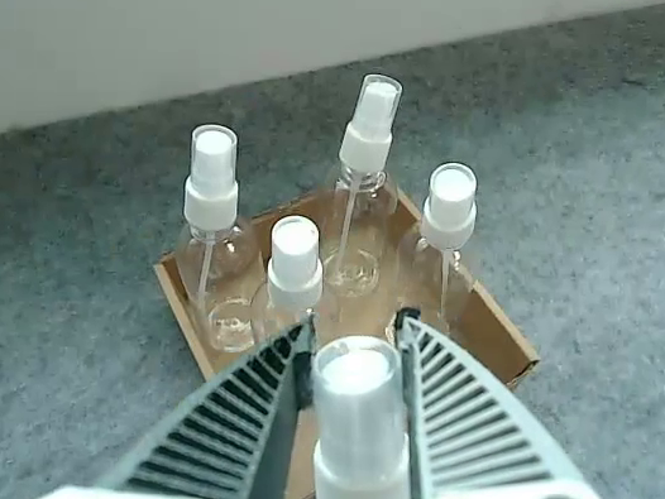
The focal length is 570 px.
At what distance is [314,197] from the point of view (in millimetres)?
357

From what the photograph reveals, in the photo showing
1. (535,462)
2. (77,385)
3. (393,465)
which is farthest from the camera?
(77,385)

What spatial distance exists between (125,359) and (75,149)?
17.7 cm

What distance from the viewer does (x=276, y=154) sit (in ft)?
1.38

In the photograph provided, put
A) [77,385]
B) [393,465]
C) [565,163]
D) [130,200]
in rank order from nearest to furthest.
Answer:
[393,465]
[77,385]
[130,200]
[565,163]

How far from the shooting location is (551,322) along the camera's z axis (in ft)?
1.13

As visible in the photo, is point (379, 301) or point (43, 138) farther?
point (43, 138)

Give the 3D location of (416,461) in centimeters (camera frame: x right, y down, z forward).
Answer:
(1.4, 3.4, 9.2)

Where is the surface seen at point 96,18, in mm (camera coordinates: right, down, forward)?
(-158, -155, 388)

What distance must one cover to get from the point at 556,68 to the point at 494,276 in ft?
0.76

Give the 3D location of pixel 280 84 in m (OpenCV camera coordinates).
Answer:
(-0.043, -0.135, 0.467)

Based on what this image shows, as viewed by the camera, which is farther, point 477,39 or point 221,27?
point 477,39

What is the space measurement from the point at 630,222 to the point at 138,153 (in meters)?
0.35

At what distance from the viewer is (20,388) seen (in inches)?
12.30

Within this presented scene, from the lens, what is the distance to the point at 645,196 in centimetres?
40.7

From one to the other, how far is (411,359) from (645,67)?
1.611ft

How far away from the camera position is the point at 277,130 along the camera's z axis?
0.43m

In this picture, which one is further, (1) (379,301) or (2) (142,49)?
(2) (142,49)

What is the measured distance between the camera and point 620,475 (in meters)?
0.29

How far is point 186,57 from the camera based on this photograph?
1.413 ft

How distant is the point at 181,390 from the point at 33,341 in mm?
92

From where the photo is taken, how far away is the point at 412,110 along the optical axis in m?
0.45

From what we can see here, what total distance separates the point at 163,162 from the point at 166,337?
0.464 ft
